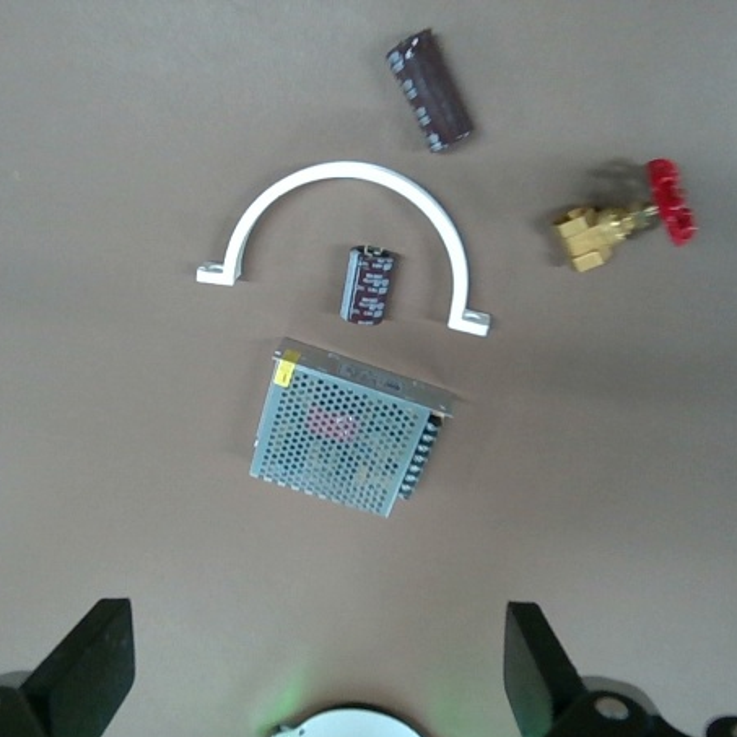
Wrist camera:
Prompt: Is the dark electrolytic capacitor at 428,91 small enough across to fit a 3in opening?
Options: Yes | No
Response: Yes

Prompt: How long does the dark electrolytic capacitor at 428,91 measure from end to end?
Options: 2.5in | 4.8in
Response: 2.5in

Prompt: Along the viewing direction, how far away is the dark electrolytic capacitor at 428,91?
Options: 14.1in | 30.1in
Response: 14.1in

